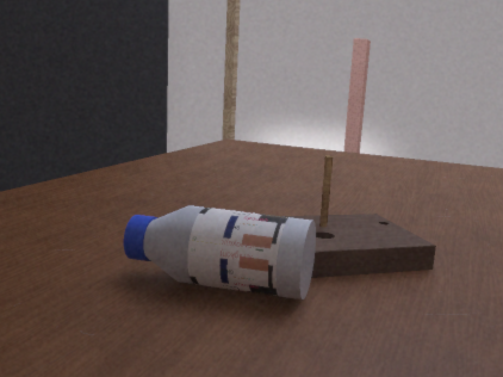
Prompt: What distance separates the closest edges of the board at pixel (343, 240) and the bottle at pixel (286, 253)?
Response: 1.0 centimetres

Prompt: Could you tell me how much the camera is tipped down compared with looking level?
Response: 12 deg

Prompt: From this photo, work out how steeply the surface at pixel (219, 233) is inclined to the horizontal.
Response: 50 deg

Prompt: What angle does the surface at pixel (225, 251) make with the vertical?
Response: 16 deg

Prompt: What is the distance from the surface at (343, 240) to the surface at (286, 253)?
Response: 9.9 centimetres

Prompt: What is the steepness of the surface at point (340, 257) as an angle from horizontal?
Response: 88 deg

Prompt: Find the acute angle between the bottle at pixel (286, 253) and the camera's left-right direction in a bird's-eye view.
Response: 16 deg

